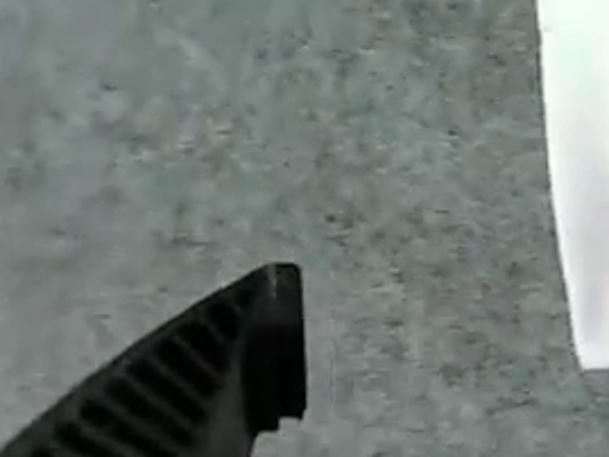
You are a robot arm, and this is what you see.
Operator: What's the distance from my viewpoint to the surface at <460, 173>? Reply in plain English.
Robot: Its depth is about 20 cm.
Operator: in the picture how much farther away the surface at <490, 367> is than the surface at <193, 372>
Reply in plain English.
Robot: It's 9 cm deeper.
Operator: Of the two, the surface at <440, 238> and the surface at <62, 111>, which one is farther back? Reply in plain English.
Robot: My answer is the surface at <62, 111>.
Operator: how far is the surface at <490, 367> from the surface at <193, 372> in real life
Reply in plain English.
Robot: approx 10 cm
Operator: the surface at <186, 75> further than 60 cm from cam
Reply YES or NO.
Robot: NO
Operator: What's the distance from my viewpoint to the surface at <109, 349>? Reply in plain English.
Robot: I'd say 25 cm.
Operator: how far is it the surface at <62, 111> to the surface at <460, 173>
Reply in plain English.
Robot: I'd say 11 cm.
